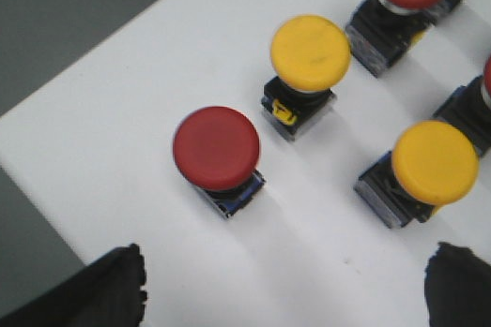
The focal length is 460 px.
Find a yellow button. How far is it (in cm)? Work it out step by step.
Position in the image: (309, 47)
Endpoints: (283, 26), (338, 81)
Size in pixels = √((338 - 283)² + (81 - 26)²) = 78 px
True size ≈ 3.7 cm
Distance from the camera = focal length · true size / size in pixels = 460 · 3.7 / 78 = 21.8 cm
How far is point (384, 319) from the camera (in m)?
0.260
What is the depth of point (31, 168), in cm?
26.5
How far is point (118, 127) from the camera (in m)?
0.276
